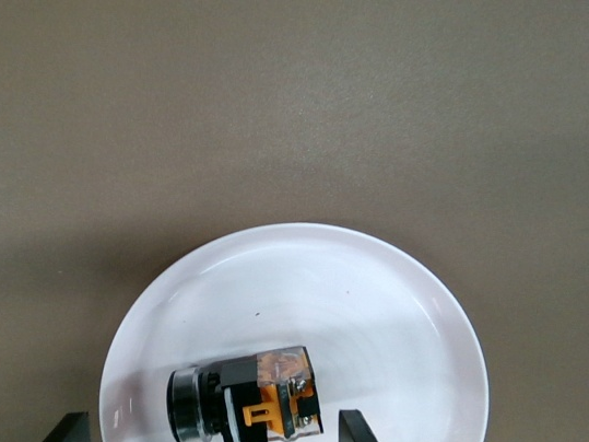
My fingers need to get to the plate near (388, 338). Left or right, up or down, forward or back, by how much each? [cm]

8.5 to the right, 1.7 up, 4.8 forward

